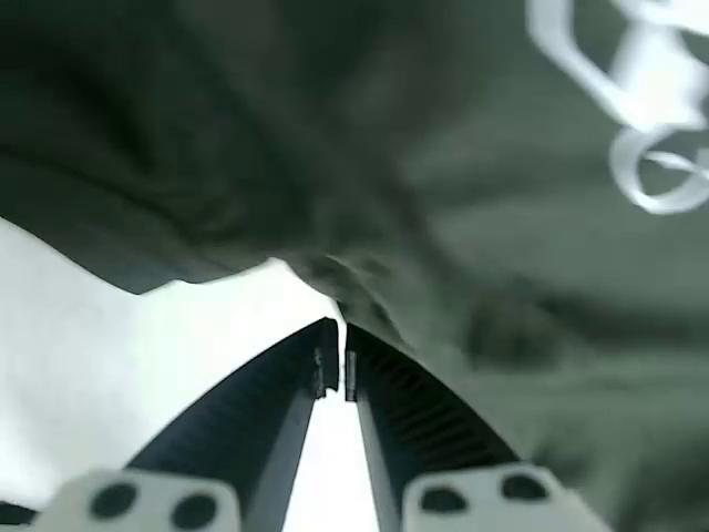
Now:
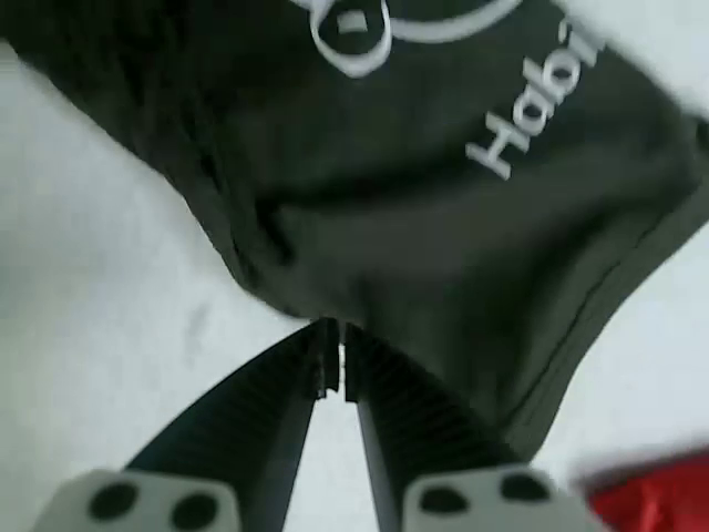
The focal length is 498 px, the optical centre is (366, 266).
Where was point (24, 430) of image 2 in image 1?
[133, 418]
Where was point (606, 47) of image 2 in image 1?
out of view
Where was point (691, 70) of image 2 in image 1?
out of view
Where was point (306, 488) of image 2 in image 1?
out of view
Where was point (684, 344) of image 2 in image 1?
out of view
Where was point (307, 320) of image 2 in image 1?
hidden
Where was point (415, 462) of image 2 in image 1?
on the gripper
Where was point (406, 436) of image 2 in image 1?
on the gripper
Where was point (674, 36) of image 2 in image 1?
out of view
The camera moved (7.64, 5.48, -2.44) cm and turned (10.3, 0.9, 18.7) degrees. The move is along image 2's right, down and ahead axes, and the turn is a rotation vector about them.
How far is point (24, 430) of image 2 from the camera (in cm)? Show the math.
In image 1: (133, 418)
Lens distortion: small
Without the rotation = (133, 418) rotated by (-10.3, -0.9, -18.7) degrees = (184, 600)
Shift in y = 600 − 430 = 170 px
Pixels from centre = 600 − 266 = 334 px
Depth = (focal length × move down − pixels from centre × move ahead) / shift = (498 × 5.48 − 334 × (-2.44)) / 170 = (2729.04 − (-814.96)) / 170 = 3544 / 170 = 20.8 cm
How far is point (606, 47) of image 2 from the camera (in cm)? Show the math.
In image 1: out of view, so can't triangulate
Estimated depth ≈ 19.1 cm
